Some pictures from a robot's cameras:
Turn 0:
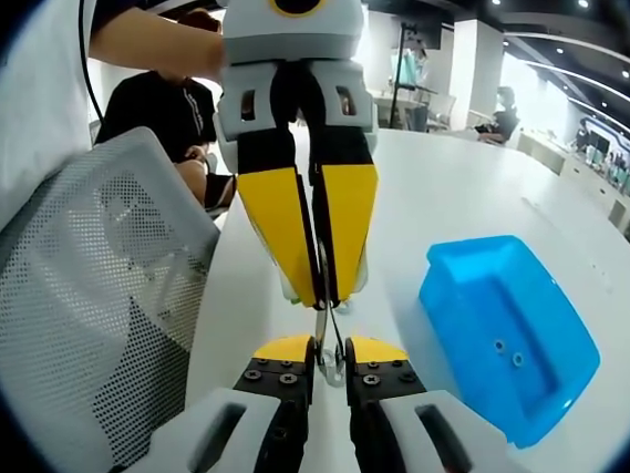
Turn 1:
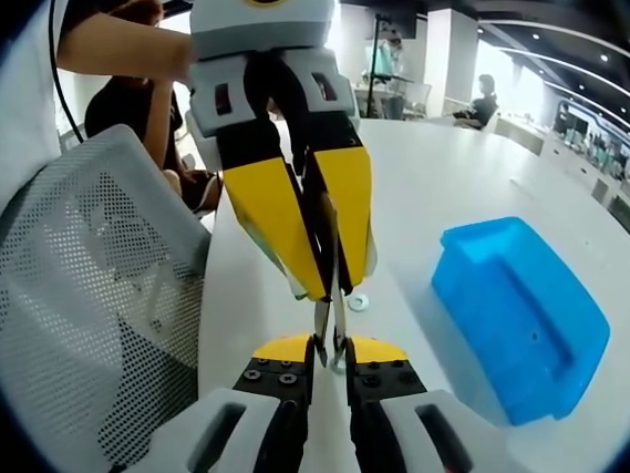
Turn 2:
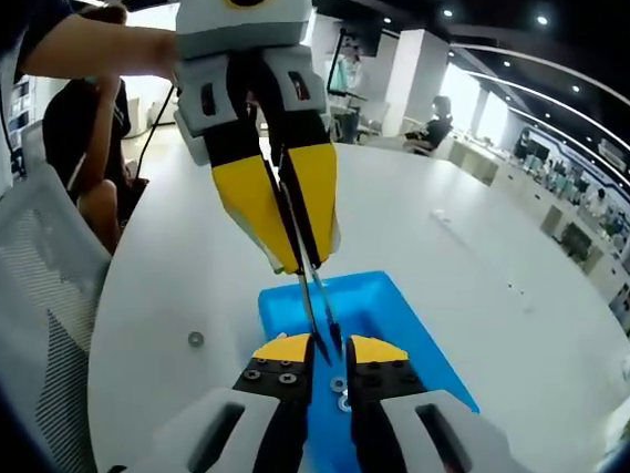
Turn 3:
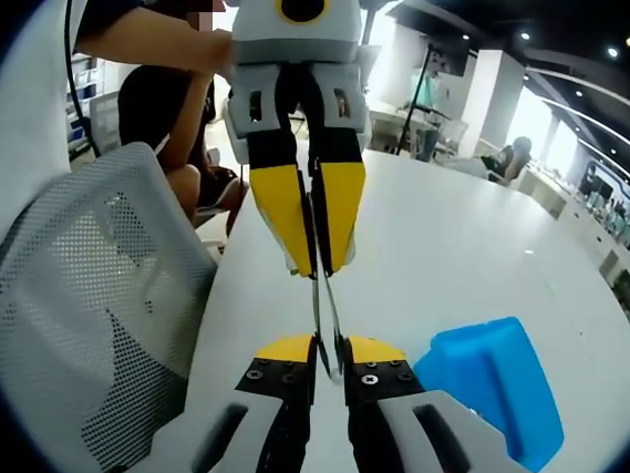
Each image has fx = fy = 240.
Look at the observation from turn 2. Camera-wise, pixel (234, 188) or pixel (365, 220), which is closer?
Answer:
pixel (234, 188)
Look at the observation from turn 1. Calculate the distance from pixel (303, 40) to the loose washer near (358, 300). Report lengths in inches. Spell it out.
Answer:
seven inches
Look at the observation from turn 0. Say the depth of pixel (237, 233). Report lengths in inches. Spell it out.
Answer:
ten inches
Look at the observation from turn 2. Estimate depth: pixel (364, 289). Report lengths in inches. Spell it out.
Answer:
nine inches
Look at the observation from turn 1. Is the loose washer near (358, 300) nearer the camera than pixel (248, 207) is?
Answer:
no
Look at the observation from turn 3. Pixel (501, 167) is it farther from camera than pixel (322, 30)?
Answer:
yes
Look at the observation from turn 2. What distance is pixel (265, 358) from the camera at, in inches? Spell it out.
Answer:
three inches
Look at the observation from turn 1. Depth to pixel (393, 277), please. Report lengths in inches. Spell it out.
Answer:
eight inches
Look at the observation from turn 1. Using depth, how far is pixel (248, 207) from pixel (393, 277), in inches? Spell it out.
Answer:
six inches
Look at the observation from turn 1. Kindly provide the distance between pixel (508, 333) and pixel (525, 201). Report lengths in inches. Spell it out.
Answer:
fifteen inches
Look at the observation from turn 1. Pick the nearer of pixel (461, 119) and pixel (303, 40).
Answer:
pixel (303, 40)
